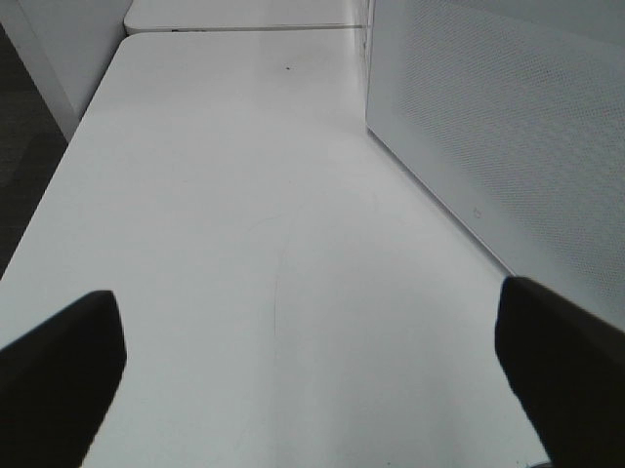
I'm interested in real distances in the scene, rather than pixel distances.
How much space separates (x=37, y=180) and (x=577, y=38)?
1.52 meters

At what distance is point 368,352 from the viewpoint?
377 millimetres

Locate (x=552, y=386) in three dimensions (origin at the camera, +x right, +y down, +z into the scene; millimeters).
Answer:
(49, 36, 99)

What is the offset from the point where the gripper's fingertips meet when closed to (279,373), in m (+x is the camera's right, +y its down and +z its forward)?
(-0.024, 0.091, 0.247)

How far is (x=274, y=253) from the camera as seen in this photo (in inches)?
17.43

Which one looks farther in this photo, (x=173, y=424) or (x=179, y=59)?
(x=179, y=59)

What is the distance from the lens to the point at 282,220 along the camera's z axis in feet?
1.53

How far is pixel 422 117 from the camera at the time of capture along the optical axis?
17.17 inches

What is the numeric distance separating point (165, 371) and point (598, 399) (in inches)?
13.51

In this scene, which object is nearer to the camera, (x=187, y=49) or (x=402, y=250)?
(x=402, y=250)

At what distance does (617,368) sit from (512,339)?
1.40 inches

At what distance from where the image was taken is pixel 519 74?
317mm

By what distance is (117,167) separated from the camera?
0.53 meters

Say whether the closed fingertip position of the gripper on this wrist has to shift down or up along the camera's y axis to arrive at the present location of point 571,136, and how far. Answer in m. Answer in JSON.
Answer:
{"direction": "up", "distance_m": 0.079}

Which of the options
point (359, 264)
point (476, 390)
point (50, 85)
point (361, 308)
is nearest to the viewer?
point (476, 390)

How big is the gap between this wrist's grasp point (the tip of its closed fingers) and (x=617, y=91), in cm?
23.8

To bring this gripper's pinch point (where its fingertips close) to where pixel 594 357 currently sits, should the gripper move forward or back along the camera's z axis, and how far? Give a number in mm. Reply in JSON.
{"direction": "back", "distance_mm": 35}

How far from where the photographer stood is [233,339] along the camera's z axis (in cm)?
38.8

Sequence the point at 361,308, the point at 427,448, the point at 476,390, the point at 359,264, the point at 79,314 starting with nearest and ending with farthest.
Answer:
the point at 79,314 < the point at 427,448 < the point at 476,390 < the point at 361,308 < the point at 359,264

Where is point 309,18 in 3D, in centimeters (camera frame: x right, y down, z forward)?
(-0.3, -29.1, 72.4)

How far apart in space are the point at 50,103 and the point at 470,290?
508mm

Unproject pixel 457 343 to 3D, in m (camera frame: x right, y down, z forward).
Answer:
(0.115, 0.103, 0.379)

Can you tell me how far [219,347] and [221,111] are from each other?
0.31m

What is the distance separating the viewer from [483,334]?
0.38 m

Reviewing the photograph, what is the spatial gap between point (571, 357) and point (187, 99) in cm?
57.5

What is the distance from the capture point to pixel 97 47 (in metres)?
0.64

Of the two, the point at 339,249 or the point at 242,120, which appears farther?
the point at 242,120
